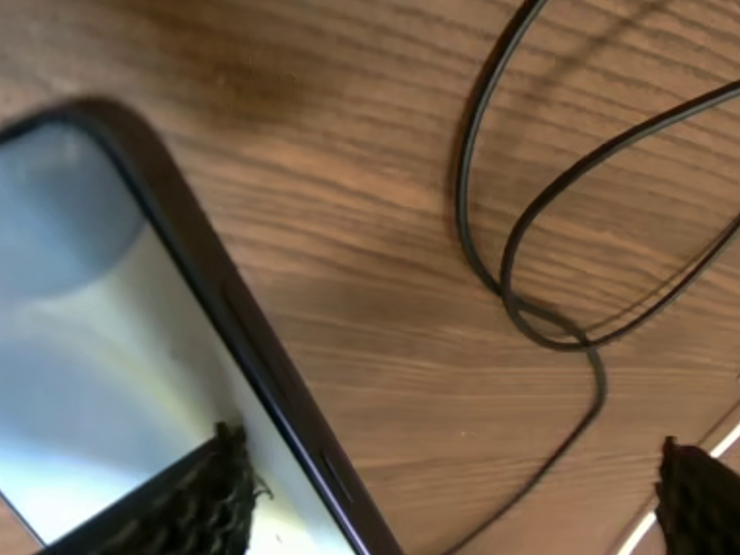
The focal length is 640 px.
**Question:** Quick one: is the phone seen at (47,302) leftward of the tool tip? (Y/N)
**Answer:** Y.

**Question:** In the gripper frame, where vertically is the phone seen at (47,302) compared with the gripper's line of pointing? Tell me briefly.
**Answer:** 2.8 cm up relative to the gripper axis.

